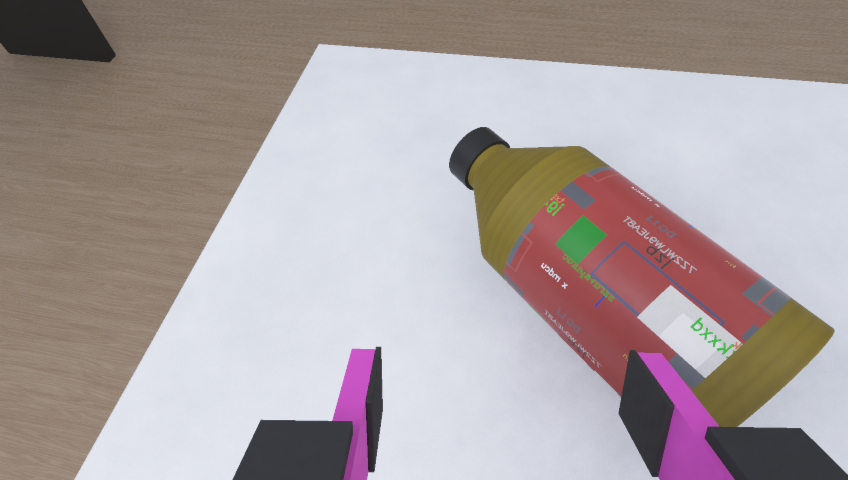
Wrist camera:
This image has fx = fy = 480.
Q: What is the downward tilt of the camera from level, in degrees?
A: Approximately 54°
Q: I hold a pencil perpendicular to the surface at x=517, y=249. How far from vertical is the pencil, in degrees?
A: Approximately 65°
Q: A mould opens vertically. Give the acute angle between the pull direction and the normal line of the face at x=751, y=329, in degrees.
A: Approximately 9°
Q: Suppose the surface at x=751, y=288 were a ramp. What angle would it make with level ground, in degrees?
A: Approximately 16°
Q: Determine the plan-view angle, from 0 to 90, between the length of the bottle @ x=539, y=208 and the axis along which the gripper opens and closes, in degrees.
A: Approximately 53°
